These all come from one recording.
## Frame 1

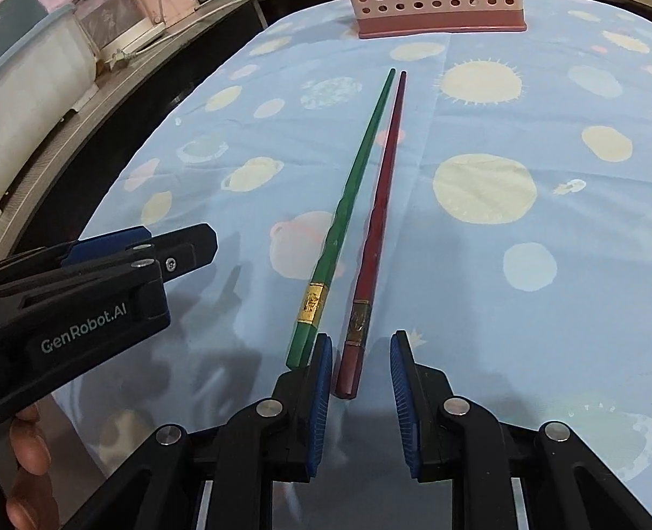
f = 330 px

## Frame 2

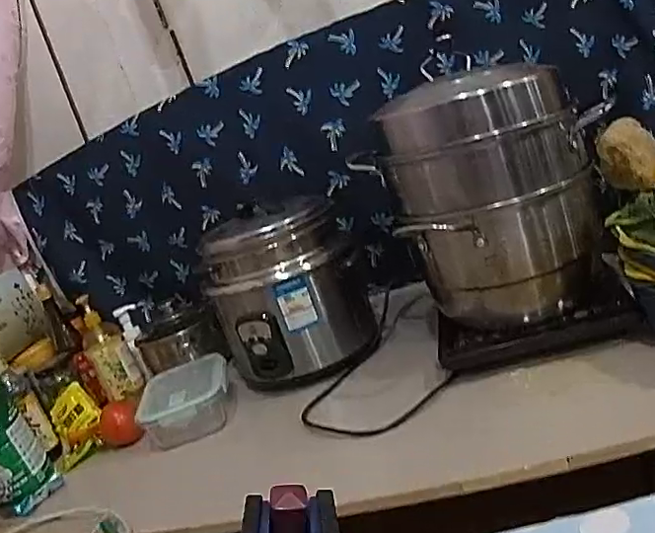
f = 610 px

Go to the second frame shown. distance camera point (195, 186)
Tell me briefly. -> Point (195, 186) appears at a camera distance of 118.4 centimeters.
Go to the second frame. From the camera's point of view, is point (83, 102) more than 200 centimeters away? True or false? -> False.
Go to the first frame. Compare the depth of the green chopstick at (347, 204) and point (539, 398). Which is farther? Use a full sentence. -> Looking at the green chopstick at (347, 204) and point (539, 398), the one further back is the green chopstick at (347, 204).
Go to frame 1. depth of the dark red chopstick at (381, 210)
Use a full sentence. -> Looking through the camera, the dark red chopstick at (381, 210) is about 16.3 centimeters away.
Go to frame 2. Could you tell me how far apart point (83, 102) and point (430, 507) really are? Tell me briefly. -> Straight-line distance, point (83, 102) to point (430, 507): 112.5 centimeters.
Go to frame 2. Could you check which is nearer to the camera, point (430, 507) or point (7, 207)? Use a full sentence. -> In the comparison between point (430, 507) and point (7, 207), the closer to the camera is point (430, 507).
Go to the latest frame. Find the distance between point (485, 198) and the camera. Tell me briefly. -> Looking through the camera, point (485, 198) is about 72.4 centimeters away.
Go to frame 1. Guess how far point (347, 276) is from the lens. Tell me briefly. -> The depth at point (347, 276) is 15.1 centimeters.
